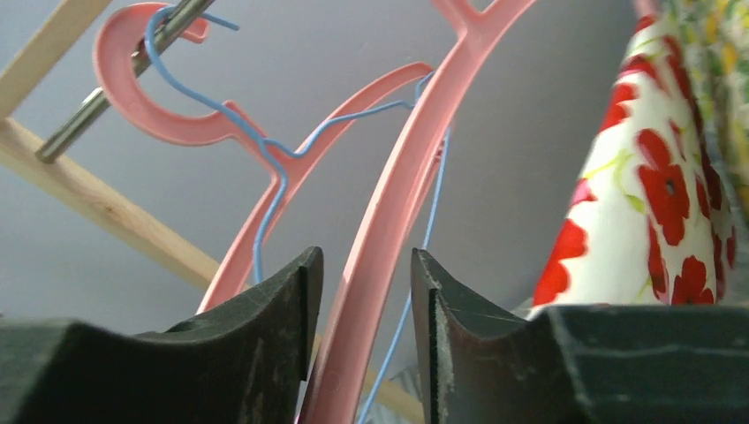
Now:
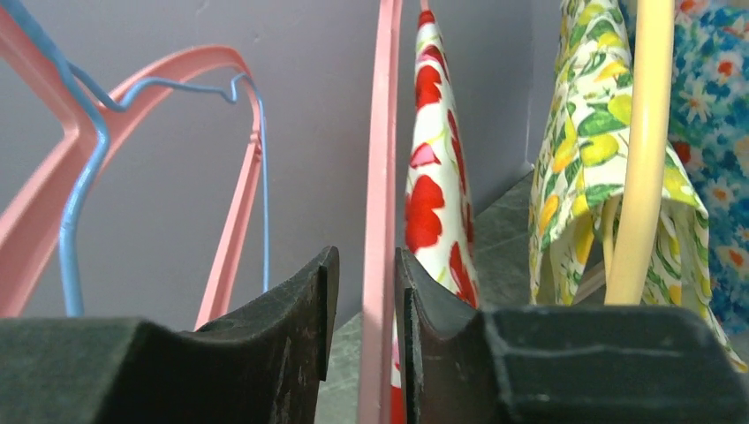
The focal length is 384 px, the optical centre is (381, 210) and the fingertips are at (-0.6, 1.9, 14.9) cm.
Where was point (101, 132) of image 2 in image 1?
[283, 179]
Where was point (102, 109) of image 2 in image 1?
[287, 160]
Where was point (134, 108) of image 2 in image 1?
[314, 150]
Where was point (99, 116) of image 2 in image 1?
[281, 168]
